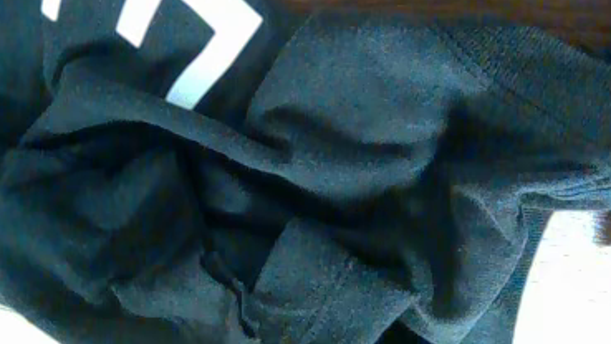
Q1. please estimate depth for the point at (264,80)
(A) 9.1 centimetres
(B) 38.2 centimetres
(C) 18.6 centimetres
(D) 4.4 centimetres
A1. (C) 18.6 centimetres

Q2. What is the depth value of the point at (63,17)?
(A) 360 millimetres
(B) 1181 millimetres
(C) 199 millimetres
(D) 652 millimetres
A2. (C) 199 millimetres

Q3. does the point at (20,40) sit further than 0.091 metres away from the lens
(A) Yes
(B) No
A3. (A) Yes

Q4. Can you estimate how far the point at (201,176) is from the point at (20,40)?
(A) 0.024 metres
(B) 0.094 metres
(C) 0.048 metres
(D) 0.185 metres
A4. (B) 0.094 metres

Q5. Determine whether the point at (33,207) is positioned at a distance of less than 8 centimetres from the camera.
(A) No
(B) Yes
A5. (A) No

